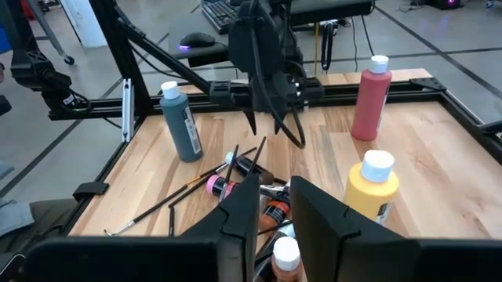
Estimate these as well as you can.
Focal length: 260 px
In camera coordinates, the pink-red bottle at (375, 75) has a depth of 44 centimetres.
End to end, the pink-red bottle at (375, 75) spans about 17 centimetres.
